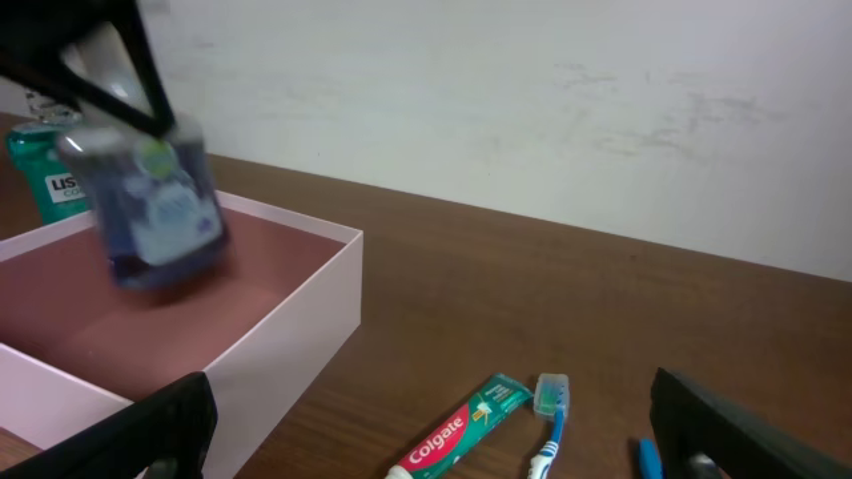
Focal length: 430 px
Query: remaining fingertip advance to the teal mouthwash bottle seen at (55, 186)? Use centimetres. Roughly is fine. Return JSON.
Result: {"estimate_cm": 28}
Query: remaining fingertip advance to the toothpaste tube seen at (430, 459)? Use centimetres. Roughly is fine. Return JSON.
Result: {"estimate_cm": 11}
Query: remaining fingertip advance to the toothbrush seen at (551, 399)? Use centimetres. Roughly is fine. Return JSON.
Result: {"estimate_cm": 16}
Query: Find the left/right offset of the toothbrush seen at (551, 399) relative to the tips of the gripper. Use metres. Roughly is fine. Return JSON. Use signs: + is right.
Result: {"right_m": 0.09}
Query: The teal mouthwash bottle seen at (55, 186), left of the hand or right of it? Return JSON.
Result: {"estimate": "left"}
